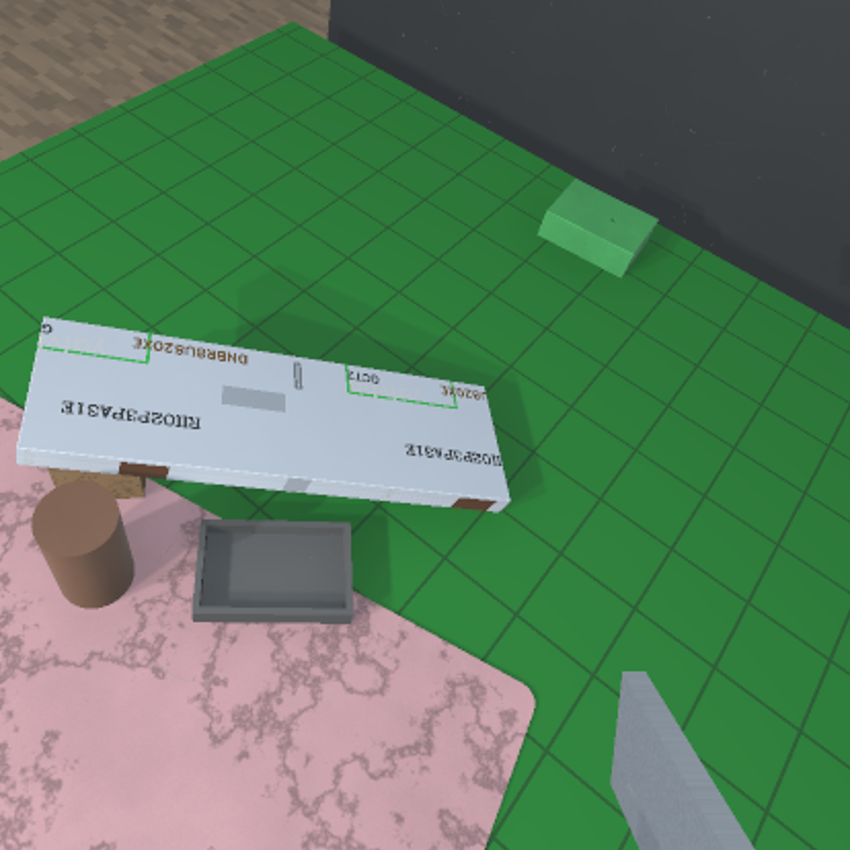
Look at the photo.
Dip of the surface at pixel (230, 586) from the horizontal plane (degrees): 0 degrees
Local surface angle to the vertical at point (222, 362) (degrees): 76 degrees
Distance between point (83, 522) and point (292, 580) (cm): 10.3cm
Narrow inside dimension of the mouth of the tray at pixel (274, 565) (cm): 4.1cm
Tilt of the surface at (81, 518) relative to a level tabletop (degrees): 0 degrees
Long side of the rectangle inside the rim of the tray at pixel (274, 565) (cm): 6.6cm
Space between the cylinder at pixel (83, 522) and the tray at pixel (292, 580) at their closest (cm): 2.9cm
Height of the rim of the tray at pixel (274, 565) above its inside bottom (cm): 0.8cm
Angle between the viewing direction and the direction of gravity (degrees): 36 degrees
